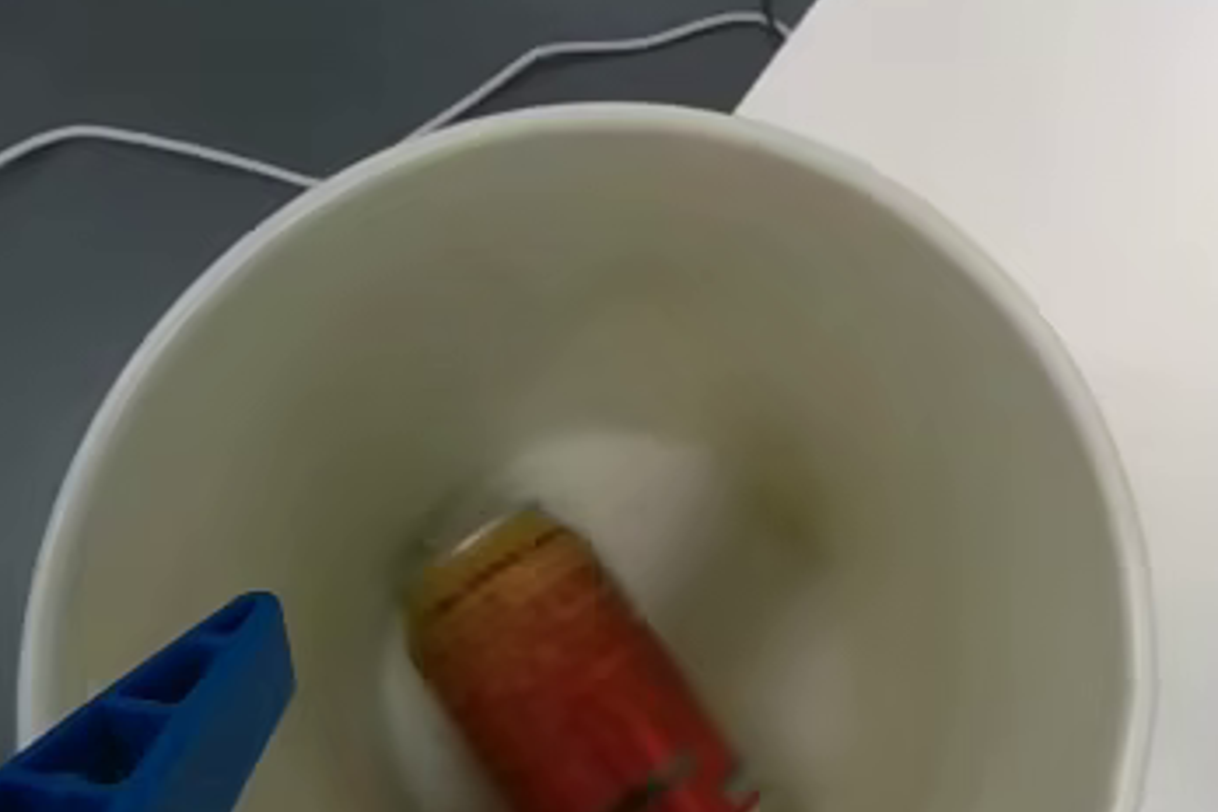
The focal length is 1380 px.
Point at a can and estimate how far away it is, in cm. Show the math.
Pixel: (586, 722)
Opposite edges: (484, 775), (667, 653)
Size in the image = √((667 - 484)² + (775 - 653)²) = 220 px
Real size ≈ 5.6 cm
Distance from the camera = focal length × real size / size in the image = 1380 × 5.6 / 220 = 35.1 cm
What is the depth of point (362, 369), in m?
0.33
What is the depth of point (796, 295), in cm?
33.8
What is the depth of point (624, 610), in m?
0.38
